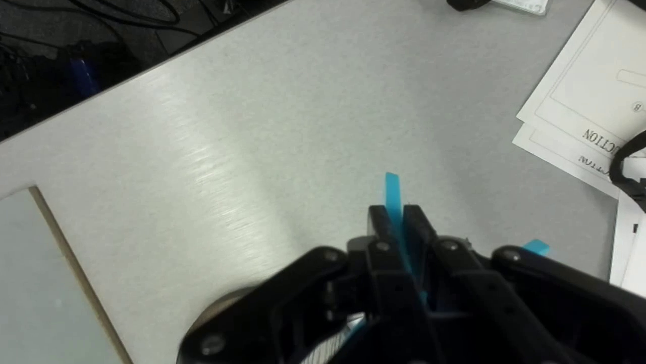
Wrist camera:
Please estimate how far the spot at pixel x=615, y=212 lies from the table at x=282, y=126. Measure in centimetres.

26.1 centimetres

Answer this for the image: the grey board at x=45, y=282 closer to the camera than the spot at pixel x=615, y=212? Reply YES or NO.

NO

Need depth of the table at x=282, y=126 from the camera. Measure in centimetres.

29.0 centimetres

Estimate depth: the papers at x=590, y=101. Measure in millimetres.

267 millimetres

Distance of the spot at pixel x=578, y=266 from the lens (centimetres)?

28.8 centimetres

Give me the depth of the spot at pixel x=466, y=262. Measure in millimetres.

117 millimetres

